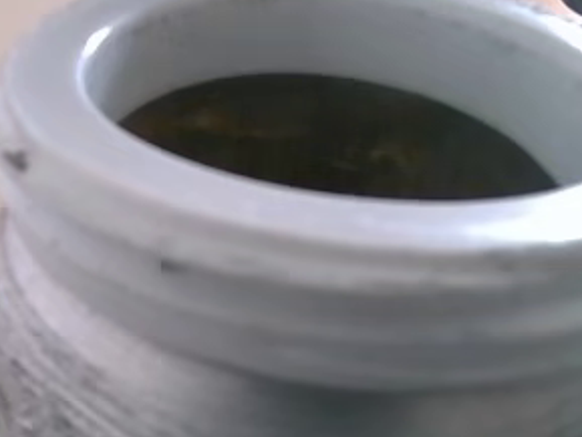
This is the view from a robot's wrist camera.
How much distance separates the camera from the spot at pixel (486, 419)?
About 5.6 cm from the camera.
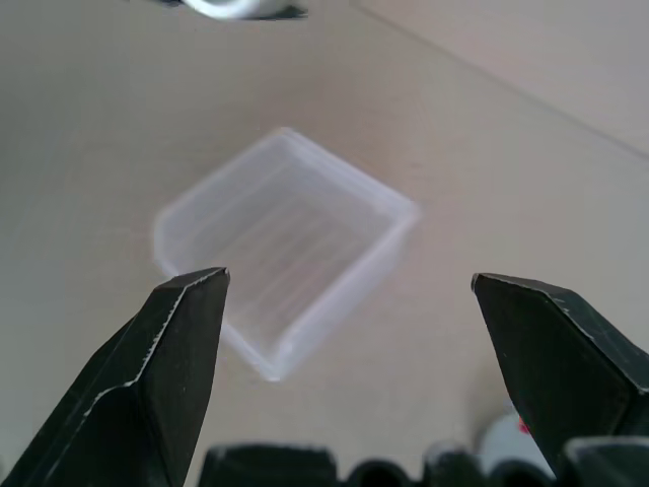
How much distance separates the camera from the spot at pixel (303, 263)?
About 24.4 cm from the camera.
